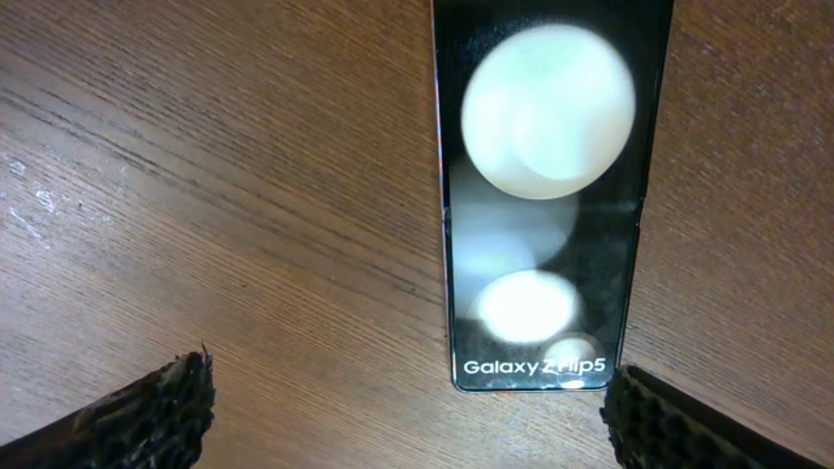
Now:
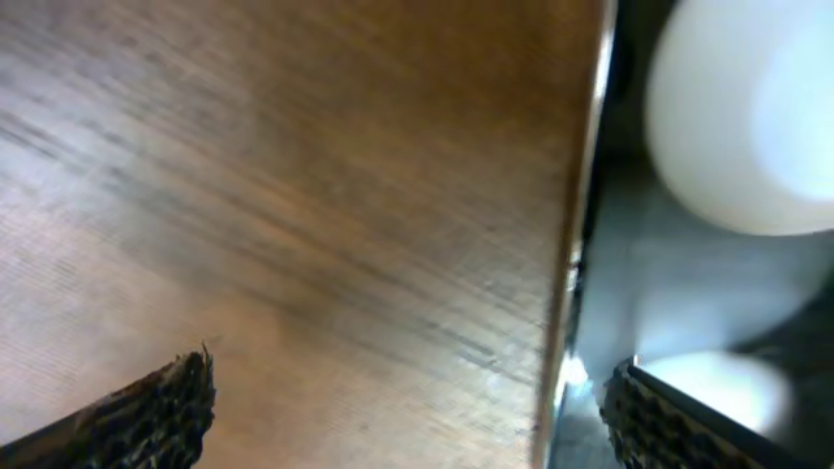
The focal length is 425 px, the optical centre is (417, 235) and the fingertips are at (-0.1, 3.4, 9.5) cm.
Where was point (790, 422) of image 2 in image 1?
[584, 314]
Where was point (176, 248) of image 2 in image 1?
[225, 225]
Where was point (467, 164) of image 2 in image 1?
[382, 170]
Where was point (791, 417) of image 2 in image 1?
[583, 310]
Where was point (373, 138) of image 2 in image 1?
[333, 157]
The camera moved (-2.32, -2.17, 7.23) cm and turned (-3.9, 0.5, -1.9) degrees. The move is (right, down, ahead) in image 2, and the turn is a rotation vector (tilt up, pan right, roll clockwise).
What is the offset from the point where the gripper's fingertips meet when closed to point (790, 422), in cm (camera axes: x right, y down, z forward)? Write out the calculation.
Same point in image 1: (584, 314)
Lens distortion: small
With the camera's turn undone = (584, 314) rotated by (3.9, -0.5, 1.9) degrees = (576, 290)
Disparity in x = 576 - 790 = -214 px
Pixels from centre = 576 - 417 = 159 px
Depth = (focal length * move right - pixels from centre * move ahead) / disparity = (425 * (-2.32) - 159 * 7.23) / (-214) = (-986 - 1149.57) / (-214) = -2135.57 / (-214) = 10.0 cm
Right of the camera ≈ 8.9 cm
Down from the camera ≈ 4.5 cm
Offset = (right, down, depth) - fingertips = (8.9, 4.5, 10.0) - (-0.1, 3.4, 9.5) = (9.0, 1.1, 0.5) cm
Would the fingertips close on that exact spot? no
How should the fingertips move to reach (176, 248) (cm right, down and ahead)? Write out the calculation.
Same point in image 1: (225, 225)
Lens distortion: small
With the camera's turn undone = (225, 225) rotated by (3.9, -0.5, 1.9) degrees = (221, 189)
Disparity in y = 189 - 248 = -59 px
Pixels from centre = 189 - 235 = -46 px
Depth = (focal length * move down - pixels from centre * move ahead) / disparity = (425 * (-2.17) - (-46) * 7.23) / (-59) = (-922.25 - (-332.58)) / (-59) = -589.67 / (-59) = 10.0 cm
Right of the camera = (x - centre x) * depth / focal length = (176 - 417) * 10.0 / 425 = -5.7 cm
Down from the camera = (y - centre y) * depth / focal length = (248 - 235) * 10.0 / 425 = 0.3 cm
Offset = (right, down, depth) - fingertips = (-5.7, 0.3, 10.0) - (-0.1, 3.4, 9.5) = (-5.6, -3.1, 0.5) cm
Would the fingertips close on that exact spot? no
